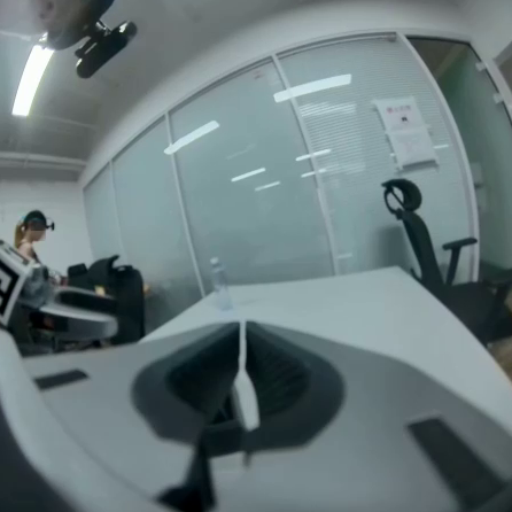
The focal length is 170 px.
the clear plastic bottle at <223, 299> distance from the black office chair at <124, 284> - 20.6 inches
